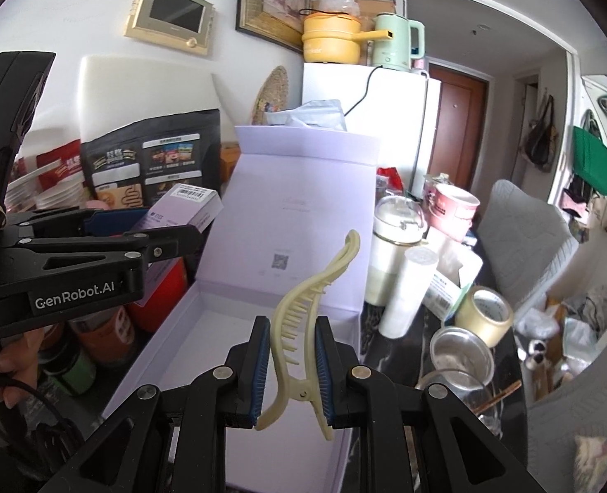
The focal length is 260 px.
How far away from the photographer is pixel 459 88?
2.49 metres

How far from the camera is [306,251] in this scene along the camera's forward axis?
0.32 meters

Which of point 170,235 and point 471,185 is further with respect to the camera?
point 471,185

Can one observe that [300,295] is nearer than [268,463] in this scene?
Yes

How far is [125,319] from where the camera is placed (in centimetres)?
25.5

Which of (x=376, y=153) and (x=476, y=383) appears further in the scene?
(x=376, y=153)

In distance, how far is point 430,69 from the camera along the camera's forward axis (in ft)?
8.32

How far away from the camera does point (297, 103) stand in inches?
37.51

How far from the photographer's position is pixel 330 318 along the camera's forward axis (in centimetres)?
30.5

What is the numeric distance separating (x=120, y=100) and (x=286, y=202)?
1.181ft

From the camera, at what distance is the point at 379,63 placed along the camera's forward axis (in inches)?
28.09

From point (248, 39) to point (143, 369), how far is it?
33.48 inches

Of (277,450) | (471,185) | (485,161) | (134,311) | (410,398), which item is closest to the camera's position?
(410,398)

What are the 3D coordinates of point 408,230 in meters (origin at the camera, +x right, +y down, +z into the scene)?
(0.134, -0.021, 0.306)

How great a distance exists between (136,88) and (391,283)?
0.55 m

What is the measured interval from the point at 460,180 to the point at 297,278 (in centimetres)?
375.1

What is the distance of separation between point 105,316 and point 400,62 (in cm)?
103.9

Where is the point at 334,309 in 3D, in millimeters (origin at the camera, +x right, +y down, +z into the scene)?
(38, 76, 299)

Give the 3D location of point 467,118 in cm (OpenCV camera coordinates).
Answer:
(228.1, -177.5, 265.0)

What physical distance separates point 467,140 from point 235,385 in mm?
3899

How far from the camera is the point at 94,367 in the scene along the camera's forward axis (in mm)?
217

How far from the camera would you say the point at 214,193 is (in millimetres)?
160

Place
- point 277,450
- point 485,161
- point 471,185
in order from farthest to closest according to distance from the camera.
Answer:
point 471,185
point 485,161
point 277,450
